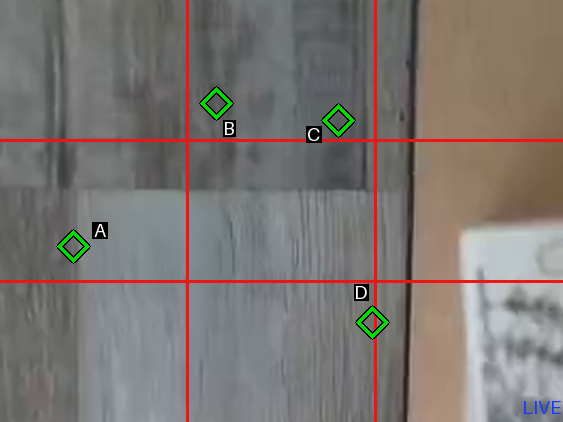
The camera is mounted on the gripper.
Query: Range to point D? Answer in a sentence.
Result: From where the picture was taken, point D is about 364 mm away.
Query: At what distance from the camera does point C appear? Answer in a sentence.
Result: Point C is at a depth of 366 mm.
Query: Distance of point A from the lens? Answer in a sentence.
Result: Point A has a depth from the camera of 375 mm.
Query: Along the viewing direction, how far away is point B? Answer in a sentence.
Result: In this image, the depth of point B is roughly 371 mm.
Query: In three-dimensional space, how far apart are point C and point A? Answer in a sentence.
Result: The distance from point C to point A is 83 mm.
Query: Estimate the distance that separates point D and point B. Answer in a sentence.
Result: Going straight from point D to point B covers 76 mm.
